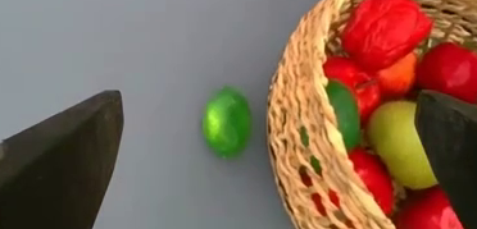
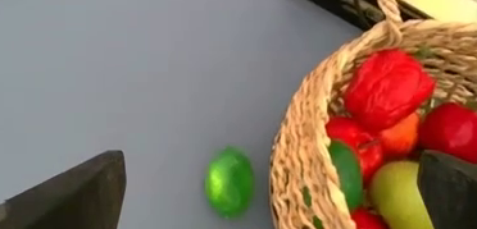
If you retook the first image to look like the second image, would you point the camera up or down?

Up

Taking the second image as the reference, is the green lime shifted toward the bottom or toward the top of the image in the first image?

Toward the top

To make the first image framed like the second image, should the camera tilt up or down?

Up

